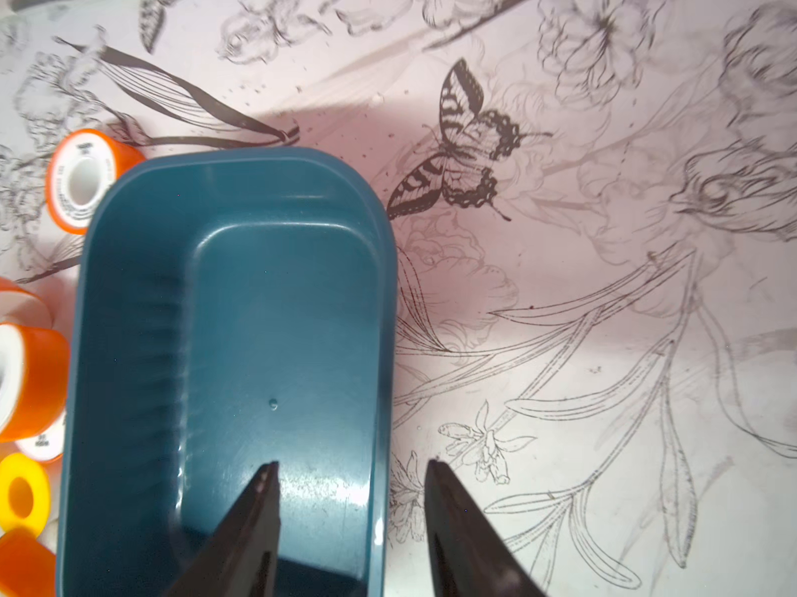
Using the usual image convention with the origin at the top-left corner, which has a smaller row index: the orange roll @ column 13, row 570 or the labelled roll @ column 89, row 162?
[1] the orange roll
[2] the labelled roll
-> 2
If a left-to-right scan line sweeps across the photo, does it pass the gripper before or after the labelled roll @ column 89, row 162?
[1] after
[2] before
-> 1
If a scanner read this picture from top to bottom, which of the orange roll @ column 13, row 570 or the labelled roll @ column 89, row 162 would get scanned last?
[1] the orange roll
[2] the labelled roll
-> 1
